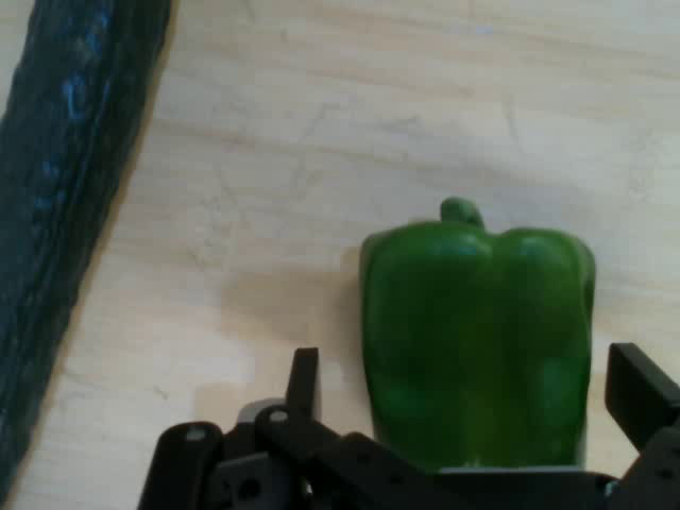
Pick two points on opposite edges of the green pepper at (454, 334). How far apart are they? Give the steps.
True size ≈ 5.8 cm
Edges: (362, 334), (590, 334)
Apparent size = 590 − 362 = 228 px
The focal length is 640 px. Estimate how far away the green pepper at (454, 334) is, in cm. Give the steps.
Depth = focal length × true size / apparent size = 640 × 5.8 / 228 = 16.3 cm
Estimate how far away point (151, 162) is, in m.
0.23
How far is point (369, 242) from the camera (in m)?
0.18
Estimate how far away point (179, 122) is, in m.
0.23
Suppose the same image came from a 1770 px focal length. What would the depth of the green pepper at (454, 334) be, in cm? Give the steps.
Depth = focal length × true size / apparent size = 1770 × 5.8 / 228 = 45.0 cm
